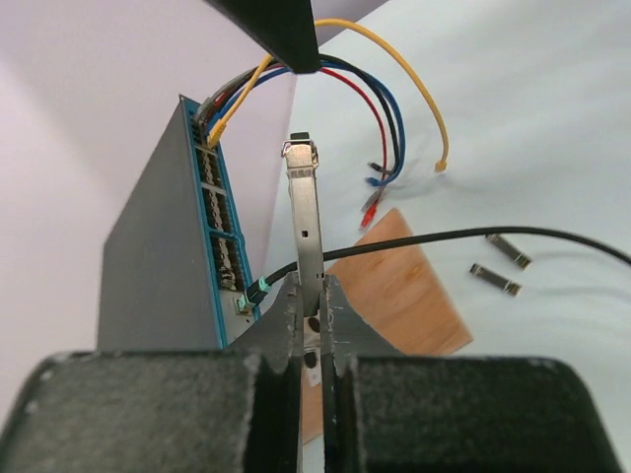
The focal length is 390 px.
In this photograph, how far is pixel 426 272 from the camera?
500 millimetres

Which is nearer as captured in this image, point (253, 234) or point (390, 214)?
point (390, 214)

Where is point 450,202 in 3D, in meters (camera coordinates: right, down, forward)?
(0.174, -0.049, 0.510)

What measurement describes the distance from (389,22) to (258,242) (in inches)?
19.36

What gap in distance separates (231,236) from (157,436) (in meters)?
0.32

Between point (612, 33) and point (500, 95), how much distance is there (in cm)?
12.1

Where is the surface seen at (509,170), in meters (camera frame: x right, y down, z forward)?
(0.228, -0.082, 0.459)

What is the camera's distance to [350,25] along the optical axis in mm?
355

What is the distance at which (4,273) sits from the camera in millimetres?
525

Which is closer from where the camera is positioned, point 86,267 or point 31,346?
point 31,346

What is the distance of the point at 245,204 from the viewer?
0.80 m

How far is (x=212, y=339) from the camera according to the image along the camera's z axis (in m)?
0.27

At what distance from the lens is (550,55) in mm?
456

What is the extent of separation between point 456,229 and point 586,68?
0.735 ft

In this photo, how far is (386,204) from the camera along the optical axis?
59.2cm

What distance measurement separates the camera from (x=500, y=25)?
0.52 meters

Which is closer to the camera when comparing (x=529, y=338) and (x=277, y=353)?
(x=277, y=353)

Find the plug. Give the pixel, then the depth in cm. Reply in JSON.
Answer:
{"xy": [306, 212], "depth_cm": 13.1}
